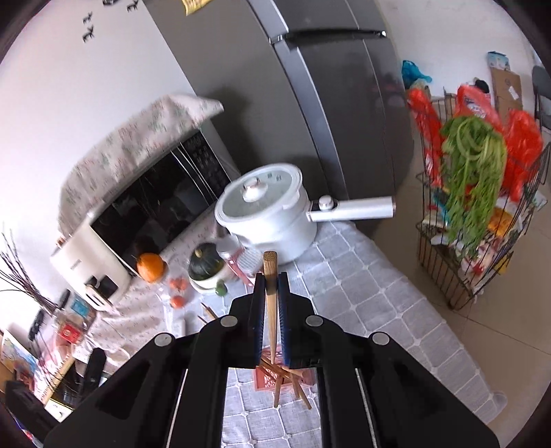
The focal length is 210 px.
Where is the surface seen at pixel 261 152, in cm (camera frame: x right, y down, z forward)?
(-5.3, -27.3, 78.3)

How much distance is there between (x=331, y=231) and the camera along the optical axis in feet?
1.84

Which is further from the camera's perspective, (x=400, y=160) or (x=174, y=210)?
(x=400, y=160)

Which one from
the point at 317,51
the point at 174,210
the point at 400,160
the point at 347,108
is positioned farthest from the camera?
the point at 400,160

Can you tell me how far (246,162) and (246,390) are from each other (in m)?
0.84

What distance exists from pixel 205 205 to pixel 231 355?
0.65m

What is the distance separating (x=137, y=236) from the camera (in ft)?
1.78

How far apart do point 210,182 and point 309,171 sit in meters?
0.32

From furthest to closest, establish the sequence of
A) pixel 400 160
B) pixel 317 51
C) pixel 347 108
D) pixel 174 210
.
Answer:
pixel 400 160, pixel 174 210, pixel 347 108, pixel 317 51

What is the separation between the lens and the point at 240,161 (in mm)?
940

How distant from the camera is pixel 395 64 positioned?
718mm

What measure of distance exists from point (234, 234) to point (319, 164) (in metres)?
0.33

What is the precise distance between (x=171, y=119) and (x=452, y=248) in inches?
32.94

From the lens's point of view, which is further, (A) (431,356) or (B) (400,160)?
(B) (400,160)

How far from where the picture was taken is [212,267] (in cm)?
53.4

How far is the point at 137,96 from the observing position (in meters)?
0.64

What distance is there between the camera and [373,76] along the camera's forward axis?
1.938ft

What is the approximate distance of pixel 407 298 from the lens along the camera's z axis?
1.142ft

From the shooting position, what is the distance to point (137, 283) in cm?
61.5

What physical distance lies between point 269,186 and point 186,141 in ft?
0.98

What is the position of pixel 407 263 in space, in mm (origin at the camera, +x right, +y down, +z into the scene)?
(504, 145, 689)

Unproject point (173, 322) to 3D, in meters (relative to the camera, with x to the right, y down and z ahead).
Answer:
(-0.309, 0.295, 0.540)

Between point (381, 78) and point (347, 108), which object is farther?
point (381, 78)
